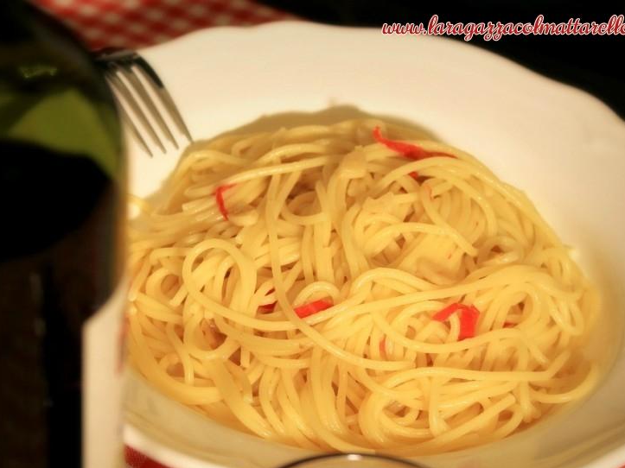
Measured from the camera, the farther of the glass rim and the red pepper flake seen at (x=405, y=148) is the red pepper flake.
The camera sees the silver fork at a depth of 534 mm.
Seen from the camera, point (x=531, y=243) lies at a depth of 528 mm.
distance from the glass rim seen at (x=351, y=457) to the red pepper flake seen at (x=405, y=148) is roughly 175 mm
